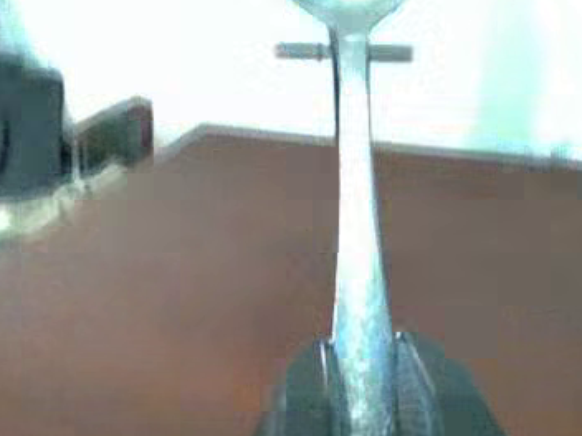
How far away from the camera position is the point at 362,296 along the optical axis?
0.342 feet

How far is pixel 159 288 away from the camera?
344 millimetres

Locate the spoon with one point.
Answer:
(349,80)

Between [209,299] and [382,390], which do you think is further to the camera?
[209,299]

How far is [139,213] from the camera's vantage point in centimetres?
42.5

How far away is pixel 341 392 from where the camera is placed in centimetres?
9.1

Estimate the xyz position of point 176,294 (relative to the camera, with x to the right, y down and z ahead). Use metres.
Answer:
(-0.059, 0.039, 0.336)

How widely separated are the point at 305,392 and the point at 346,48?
0.250ft

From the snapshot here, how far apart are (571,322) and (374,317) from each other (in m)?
0.21

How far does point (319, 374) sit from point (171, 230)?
320mm

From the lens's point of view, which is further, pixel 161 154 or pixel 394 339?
pixel 161 154

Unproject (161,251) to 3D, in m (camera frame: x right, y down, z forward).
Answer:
(-0.074, 0.020, 0.378)

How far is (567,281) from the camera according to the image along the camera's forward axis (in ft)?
1.01

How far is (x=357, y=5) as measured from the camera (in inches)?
5.39

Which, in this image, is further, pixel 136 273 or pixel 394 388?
pixel 136 273

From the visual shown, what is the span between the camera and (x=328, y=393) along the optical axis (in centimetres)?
8.5

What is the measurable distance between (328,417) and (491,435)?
0.063 ft

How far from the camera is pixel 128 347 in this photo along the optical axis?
0.30 meters
